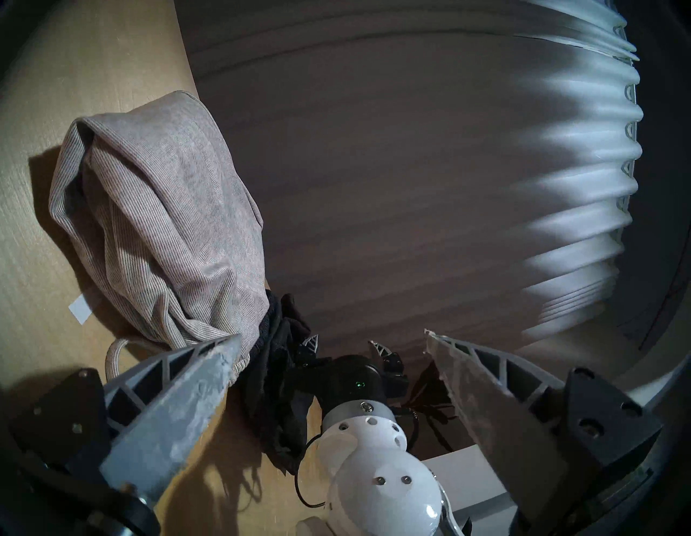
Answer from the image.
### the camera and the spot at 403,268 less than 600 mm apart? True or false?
false

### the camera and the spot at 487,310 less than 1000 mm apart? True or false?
false

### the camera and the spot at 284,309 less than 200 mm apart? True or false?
false

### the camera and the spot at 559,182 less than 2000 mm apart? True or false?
true

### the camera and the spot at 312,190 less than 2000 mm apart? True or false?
true

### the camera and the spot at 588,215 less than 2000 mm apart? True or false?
true

